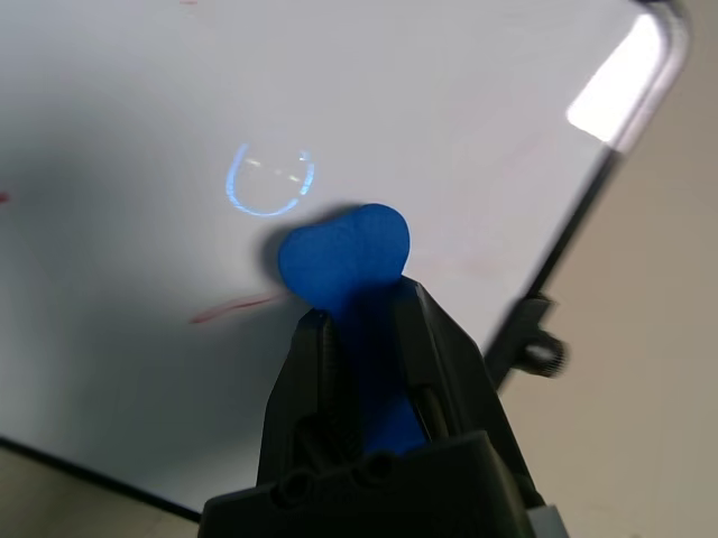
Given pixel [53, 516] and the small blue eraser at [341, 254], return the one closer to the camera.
the small blue eraser at [341, 254]
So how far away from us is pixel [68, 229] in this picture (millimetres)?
138 mm
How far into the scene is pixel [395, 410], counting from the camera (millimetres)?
129 mm
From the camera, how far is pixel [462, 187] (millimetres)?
156 mm
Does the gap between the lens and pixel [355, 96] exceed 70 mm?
yes
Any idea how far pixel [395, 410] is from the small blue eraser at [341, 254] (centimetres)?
4.8 cm
